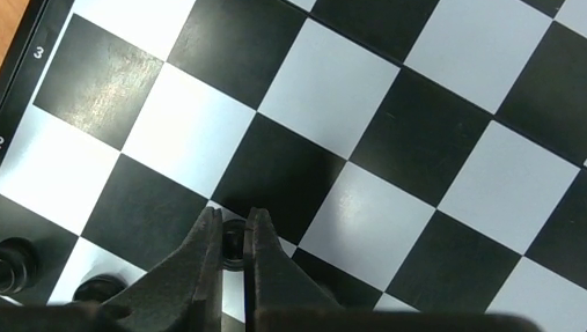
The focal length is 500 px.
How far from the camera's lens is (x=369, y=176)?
0.16 m

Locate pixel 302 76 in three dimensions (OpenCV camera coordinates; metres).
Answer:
(0.003, -0.027, 0.150)

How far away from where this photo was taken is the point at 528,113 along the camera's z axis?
0.504ft

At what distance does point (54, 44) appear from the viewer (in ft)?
0.48

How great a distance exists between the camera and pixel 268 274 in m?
0.09

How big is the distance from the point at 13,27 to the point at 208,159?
8.3 cm

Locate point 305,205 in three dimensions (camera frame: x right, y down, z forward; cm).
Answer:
(0.3, 1.2, 15.7)

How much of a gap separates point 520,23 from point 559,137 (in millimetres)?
36

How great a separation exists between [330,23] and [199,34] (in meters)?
0.04

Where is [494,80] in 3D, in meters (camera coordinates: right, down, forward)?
(0.060, -0.025, 0.151)

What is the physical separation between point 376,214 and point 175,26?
85 mm

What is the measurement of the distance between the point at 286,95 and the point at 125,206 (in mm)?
62

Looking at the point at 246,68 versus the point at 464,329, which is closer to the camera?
the point at 464,329

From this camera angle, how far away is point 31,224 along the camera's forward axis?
6.18 inches

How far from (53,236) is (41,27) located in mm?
67

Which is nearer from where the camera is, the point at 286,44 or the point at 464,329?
the point at 464,329

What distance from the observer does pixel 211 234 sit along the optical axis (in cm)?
11.7

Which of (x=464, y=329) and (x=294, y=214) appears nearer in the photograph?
(x=464, y=329)

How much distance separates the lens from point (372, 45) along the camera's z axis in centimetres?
14.9

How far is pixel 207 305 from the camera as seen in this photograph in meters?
0.08

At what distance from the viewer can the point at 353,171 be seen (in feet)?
0.51
